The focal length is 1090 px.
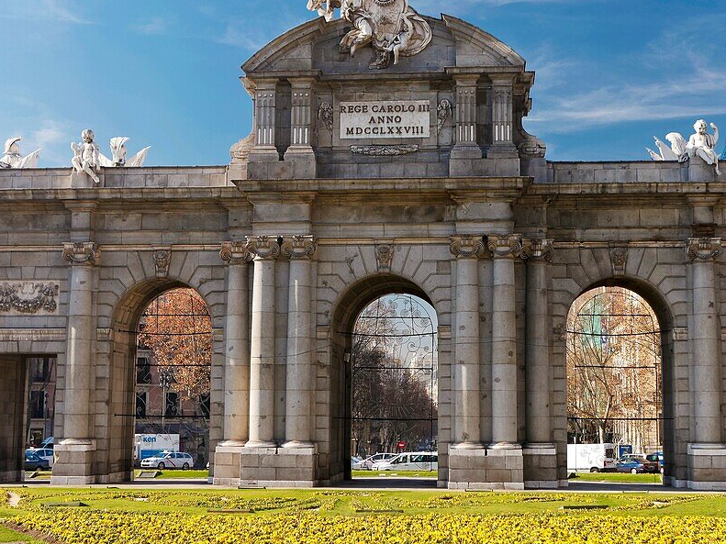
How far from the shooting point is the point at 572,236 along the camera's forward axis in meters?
41.8

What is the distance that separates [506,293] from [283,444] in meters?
9.94

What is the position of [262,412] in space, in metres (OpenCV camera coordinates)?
(-3.72, 5.18, 40.54)

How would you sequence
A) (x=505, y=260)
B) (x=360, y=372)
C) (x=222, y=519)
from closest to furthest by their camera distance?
(x=222, y=519), (x=505, y=260), (x=360, y=372)

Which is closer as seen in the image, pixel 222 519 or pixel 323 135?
pixel 222 519

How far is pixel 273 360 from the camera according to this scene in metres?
41.0

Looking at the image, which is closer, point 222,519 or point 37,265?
point 222,519

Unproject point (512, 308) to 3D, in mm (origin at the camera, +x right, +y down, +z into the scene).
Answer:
(5478, 1344, 39917)

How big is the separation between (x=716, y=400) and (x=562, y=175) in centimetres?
1026

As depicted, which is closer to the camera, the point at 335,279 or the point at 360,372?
the point at 335,279

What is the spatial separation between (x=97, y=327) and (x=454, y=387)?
567 inches

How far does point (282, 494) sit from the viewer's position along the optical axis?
3642cm

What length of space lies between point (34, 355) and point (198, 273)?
7497 millimetres

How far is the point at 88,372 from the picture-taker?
141 ft

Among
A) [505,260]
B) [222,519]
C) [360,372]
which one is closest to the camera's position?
[222,519]

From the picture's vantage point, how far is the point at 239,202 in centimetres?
4250

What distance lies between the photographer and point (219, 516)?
28.6 meters

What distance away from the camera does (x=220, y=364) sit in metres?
42.8

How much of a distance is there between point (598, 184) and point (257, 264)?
13168 millimetres

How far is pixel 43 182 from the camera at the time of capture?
44661 millimetres

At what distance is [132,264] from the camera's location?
43.6 meters

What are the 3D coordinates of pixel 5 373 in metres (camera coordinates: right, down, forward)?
(-14.65, 4.18, 45.41)

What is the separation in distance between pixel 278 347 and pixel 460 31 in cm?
1371
